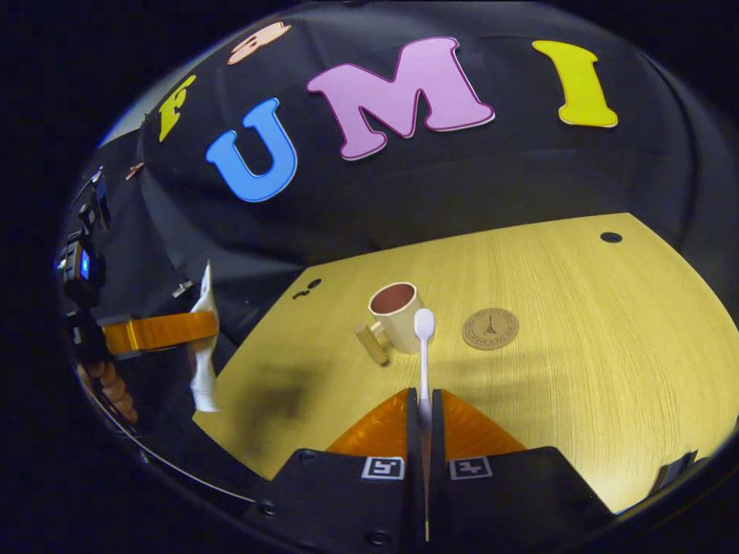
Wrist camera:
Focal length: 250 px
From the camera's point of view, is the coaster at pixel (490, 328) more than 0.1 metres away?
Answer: Yes
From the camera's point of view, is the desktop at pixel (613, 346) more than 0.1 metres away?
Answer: Yes
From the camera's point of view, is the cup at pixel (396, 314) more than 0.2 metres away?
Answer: Yes
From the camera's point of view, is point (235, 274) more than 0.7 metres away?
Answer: Yes
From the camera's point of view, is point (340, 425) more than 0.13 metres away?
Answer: Yes
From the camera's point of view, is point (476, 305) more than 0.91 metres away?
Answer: No
